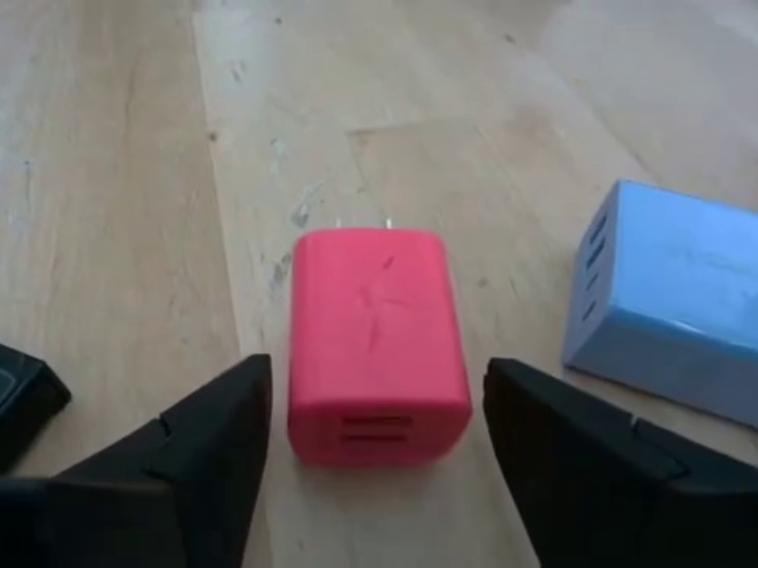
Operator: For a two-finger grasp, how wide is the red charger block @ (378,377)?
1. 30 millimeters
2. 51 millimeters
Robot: 1.
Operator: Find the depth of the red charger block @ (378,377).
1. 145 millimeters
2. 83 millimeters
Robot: 2.
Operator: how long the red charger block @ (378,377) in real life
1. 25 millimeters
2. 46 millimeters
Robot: 2.
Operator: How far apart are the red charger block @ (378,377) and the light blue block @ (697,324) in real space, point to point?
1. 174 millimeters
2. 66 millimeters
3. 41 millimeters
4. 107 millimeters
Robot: 2.
